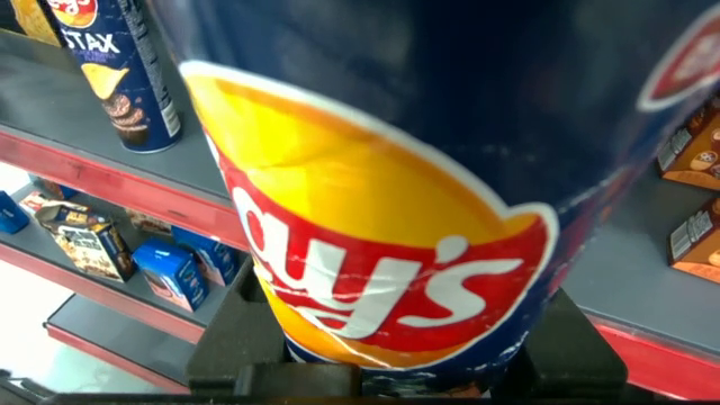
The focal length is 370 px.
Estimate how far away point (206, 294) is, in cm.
69.7
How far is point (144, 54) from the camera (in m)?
0.343
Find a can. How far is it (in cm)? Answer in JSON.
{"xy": [104, 29], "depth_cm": 31.2}
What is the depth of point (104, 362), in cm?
106.7
